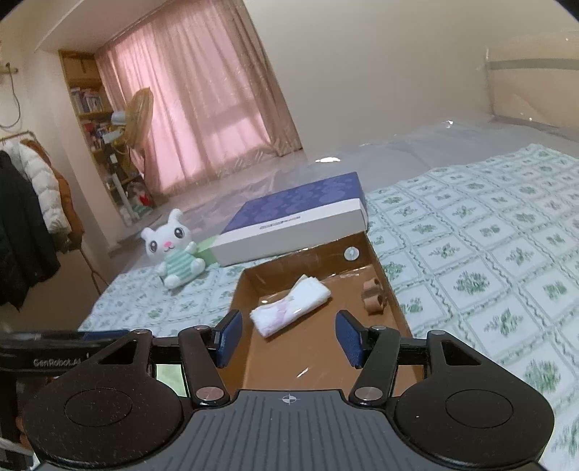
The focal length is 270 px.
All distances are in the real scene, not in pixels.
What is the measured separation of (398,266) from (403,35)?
4.484ft

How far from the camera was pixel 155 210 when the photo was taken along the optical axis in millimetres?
1968

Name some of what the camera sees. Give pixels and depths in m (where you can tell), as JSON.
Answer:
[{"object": "shallow brown cardboard box", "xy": [246, 286], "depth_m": 0.446}, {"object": "coat rack", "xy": [29, 203]}, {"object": "green striped shirt", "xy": [180, 266], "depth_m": 0.619}, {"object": "flat blue-and-white box", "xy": [297, 221], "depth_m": 0.562}]

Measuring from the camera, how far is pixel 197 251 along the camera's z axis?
26.02 inches

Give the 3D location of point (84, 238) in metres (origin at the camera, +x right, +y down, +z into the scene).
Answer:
(-1.361, -0.073, 1.433)

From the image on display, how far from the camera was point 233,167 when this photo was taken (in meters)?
2.08

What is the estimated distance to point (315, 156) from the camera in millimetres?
1342

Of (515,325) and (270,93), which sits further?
(270,93)

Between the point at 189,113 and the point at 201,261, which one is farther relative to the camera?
the point at 189,113

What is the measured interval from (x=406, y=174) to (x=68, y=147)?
6.625ft

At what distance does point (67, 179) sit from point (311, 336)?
1849 mm

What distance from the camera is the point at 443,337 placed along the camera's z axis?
86 millimetres

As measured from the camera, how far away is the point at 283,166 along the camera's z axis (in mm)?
1553

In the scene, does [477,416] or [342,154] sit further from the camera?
[342,154]

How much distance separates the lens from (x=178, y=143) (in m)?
2.01

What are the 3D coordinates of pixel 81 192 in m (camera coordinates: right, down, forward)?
(-1.400, -0.387, 1.411)

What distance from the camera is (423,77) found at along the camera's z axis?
3.615 feet

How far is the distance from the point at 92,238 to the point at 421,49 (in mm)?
2342
